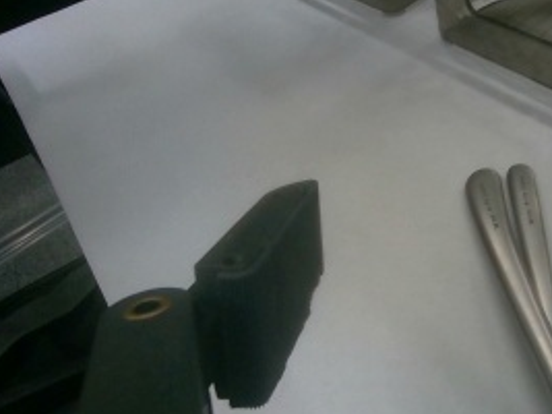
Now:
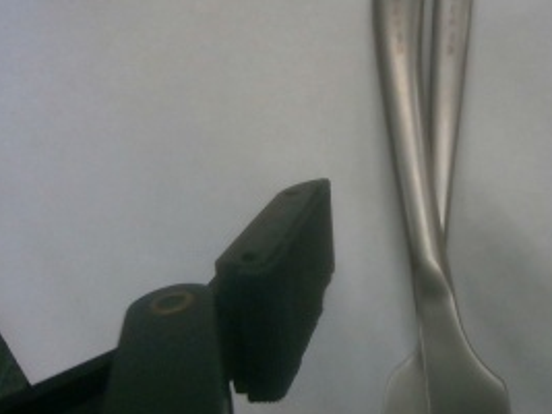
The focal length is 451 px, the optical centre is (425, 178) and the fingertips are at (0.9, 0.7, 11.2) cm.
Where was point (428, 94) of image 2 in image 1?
[522, 253]
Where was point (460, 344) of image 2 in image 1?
out of view
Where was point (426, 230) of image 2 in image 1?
[544, 344]
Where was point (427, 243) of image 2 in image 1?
[550, 356]
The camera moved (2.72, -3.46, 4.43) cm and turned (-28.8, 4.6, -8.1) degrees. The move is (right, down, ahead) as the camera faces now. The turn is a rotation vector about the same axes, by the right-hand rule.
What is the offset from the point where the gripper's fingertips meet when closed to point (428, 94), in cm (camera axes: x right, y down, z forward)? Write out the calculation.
In image 1: (522, 253)
Lens distortion: small
With the camera's turn undone = (522, 253) rotated by (28.8, -4.6, 8.1) degrees = (492, 32)
Parallax in x = 492 − 428 = 64 px
Pixels from centre = 492 − 425 = 67 px
Depth = (focal length × move right − pixels from centre × move ahead) / parallax = (451 × 2.72 − 67 × 4.43) / 64 = (1226.72 − 296.81) / 64 = 929.91 / 64 = 14.5 cm
Right of the camera = (x − centre x) × depth / focal length = (428 − 425) × 14.5 / 451 = 0.1 cm
Down from the camera = (y − centre y) × depth / focal length = (94 − 178) × 14.5 / 451 = -2.7 cm
Offset = (right, down, depth) − fingertips = (0.1, -2.7, 14.5) − (0.9, 0.7, 11.2) = (-0.8, -3.4, 3.3) cm
Between the fingers? no
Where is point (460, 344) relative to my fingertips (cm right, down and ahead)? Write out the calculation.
In image 1: out of view, so can't triangulate
Estimated depth ≈ 12.6 cm
Right of the camera = (x − centre x) × depth / focal length = (460 − 425) × 12.6 / 451 = 1.0 cm
Down from the camera = (y − centre y) × depth / focal length = (344 − 178) × 12.6 / 451 = 4.6 cm
Offset = (right, down, depth) − fingertips = (1.0, 4.6, 12.6) − (0.9, 0.7, 11.2) = (0.1, 3.9, 1.4) cm
Between the fingers? no
